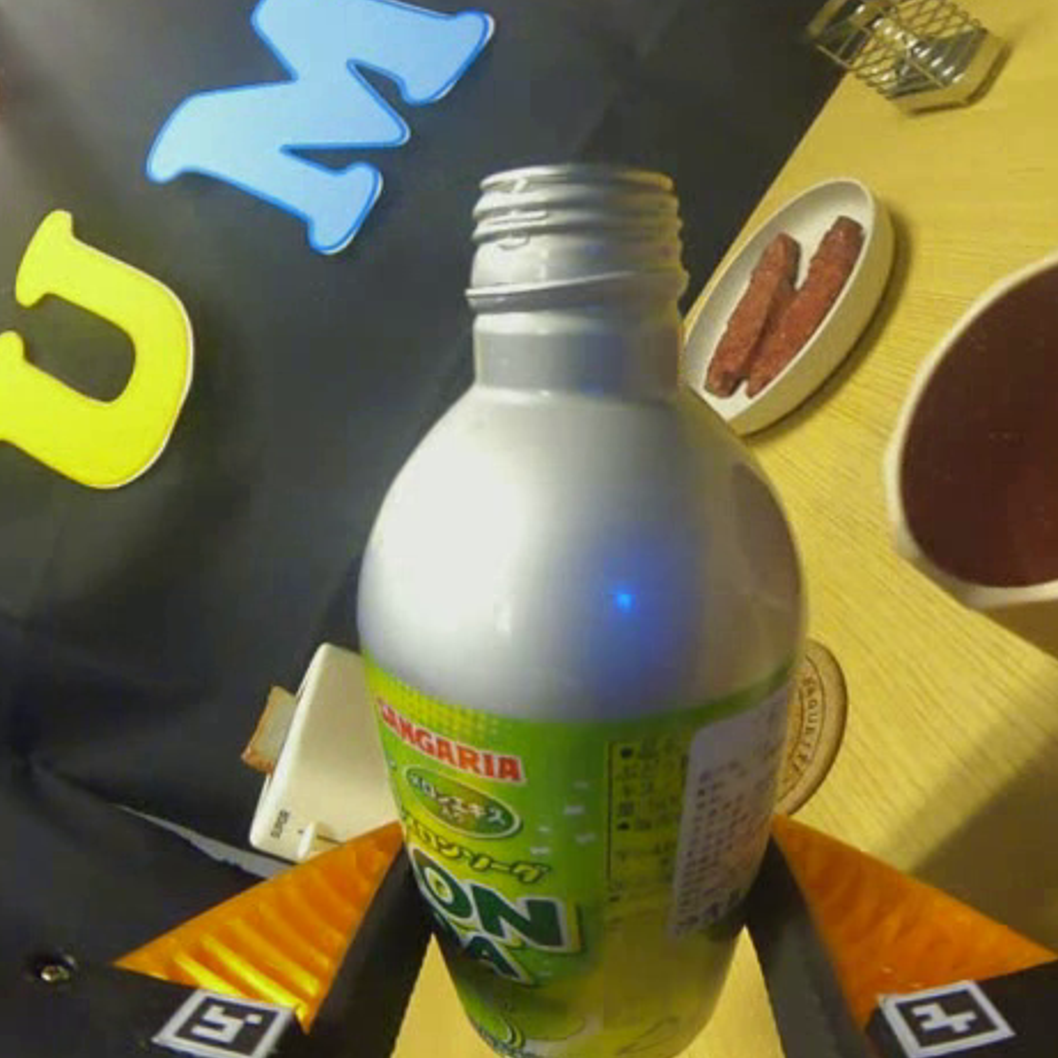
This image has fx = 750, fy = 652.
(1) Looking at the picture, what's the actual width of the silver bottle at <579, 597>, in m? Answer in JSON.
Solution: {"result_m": 0.056}
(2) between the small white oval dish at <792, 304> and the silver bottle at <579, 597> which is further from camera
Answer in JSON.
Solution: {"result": "small white oval dish"}
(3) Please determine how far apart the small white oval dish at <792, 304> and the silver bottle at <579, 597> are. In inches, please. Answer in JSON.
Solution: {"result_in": 16.1}
